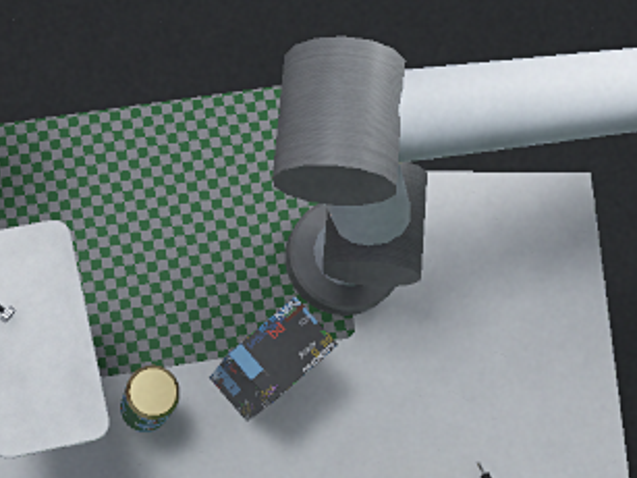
So how far away from us is the can seen at x=150, y=397 in this picture (centimetres)? Answer: About 113 centimeters.
Depth reading at the surface at x=239, y=30 (centimetres)? Answer: About 231 centimeters.
Find which of the surface at x=167, y=281 and the surface at x=386, y=231 lies farther from the camera. Answer: The surface at x=167, y=281.
What's the depth of the surface at x=432, y=267 in this frame (centimetres)? Answer: About 137 centimeters.
What's the 3D distance the can seen at x=150, y=397 to the surface at x=167, y=281 (centimetres)? Answer: About 20 centimeters.
Camera-to-surface at x=445, y=356 range (centimetres)? Answer: About 134 centimeters.
Estimate, in the real 3D scene, the distance from the surface at x=239, y=30 to the surface at x=386, y=231. [centimetres] Answer: About 128 centimeters.
Does the surface at x=372, y=242 appear deeper in the image than the surface at x=324, y=88? Answer: Yes.
